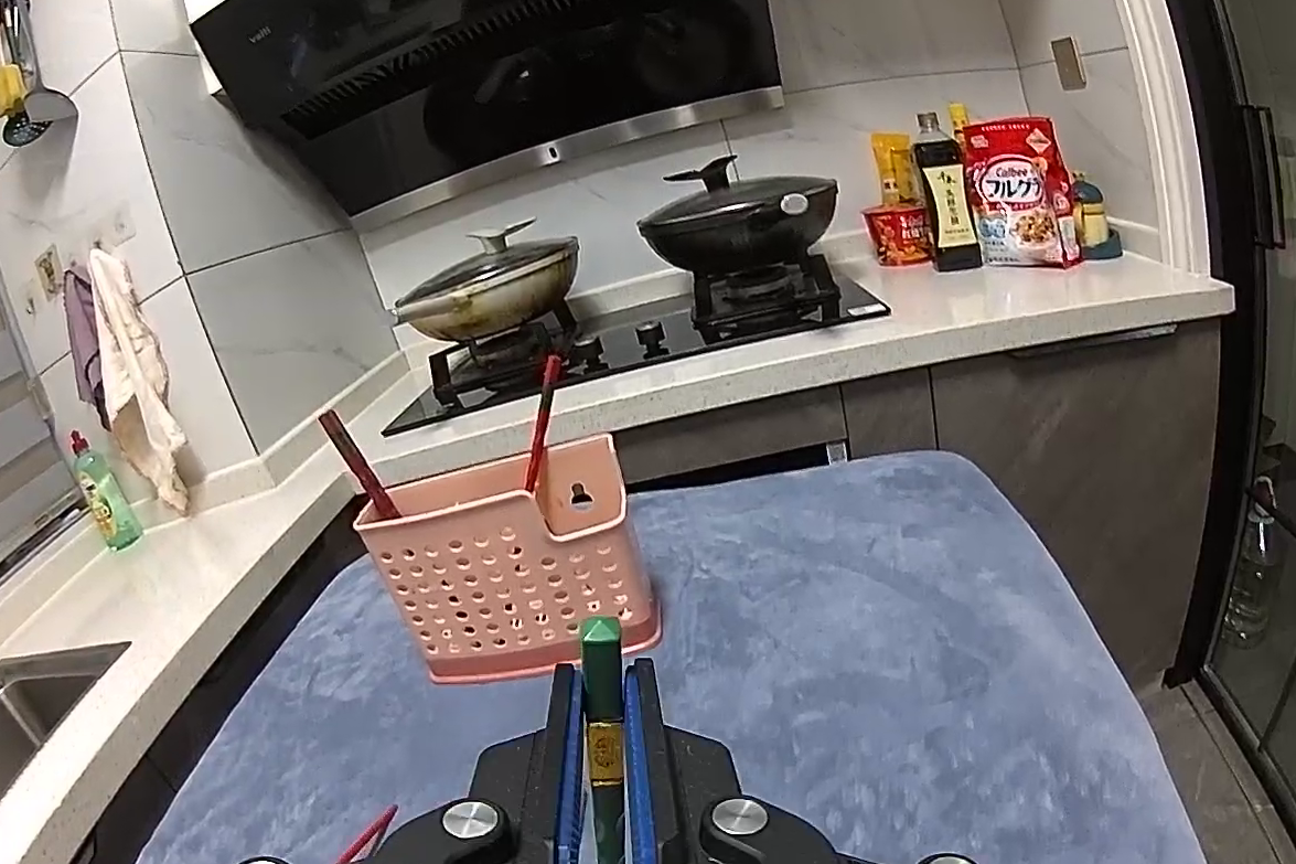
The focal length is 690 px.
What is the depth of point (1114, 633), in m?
0.933
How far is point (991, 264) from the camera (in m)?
0.949
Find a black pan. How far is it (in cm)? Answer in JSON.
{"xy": [727, 226], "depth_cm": 88.9}
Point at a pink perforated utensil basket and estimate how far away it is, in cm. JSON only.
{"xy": [494, 575], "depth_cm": 46.6}
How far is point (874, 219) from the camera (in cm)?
106.7
